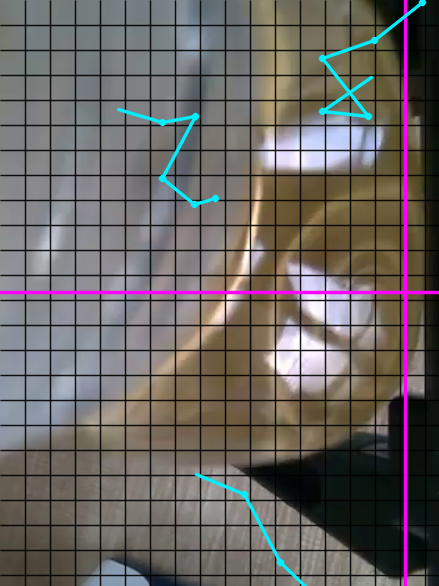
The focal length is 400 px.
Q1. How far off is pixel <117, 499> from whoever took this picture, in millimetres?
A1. It's 199 mm away.

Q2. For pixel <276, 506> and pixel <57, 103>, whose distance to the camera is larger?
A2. Pixel <57, 103> is more distant.

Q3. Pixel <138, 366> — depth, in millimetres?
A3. 198 mm.

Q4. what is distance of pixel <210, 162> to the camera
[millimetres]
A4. Depth: 203 mm.

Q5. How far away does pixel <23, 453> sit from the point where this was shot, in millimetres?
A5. Roughly 216 mm from the viewpoint.

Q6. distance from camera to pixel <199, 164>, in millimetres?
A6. About 206 mm.

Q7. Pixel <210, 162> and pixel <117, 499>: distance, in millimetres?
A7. About 179 mm, straight-line.

